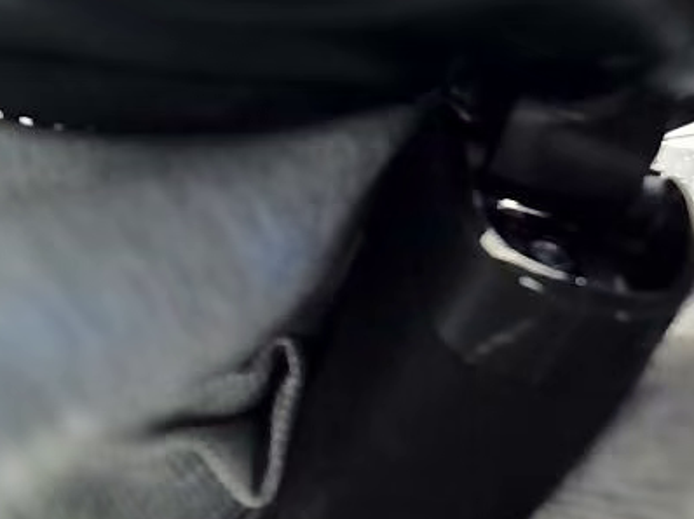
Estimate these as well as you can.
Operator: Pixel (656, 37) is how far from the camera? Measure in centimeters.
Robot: Estimated at 6.6 centimeters.
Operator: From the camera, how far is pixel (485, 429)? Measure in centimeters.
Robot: I'd estimate 7.0 centimeters.
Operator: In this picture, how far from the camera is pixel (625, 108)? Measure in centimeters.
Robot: The camera is 6.9 centimeters from pixel (625, 108).
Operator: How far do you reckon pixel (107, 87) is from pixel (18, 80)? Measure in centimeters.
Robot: Approximately 1.0 centimeters.
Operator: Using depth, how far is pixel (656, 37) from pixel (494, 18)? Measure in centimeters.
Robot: roughly 2.1 centimeters
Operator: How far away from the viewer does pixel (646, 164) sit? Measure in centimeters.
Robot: Roughly 7.0 centimeters.
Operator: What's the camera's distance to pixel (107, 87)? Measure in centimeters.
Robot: It's about 6.3 centimeters away.
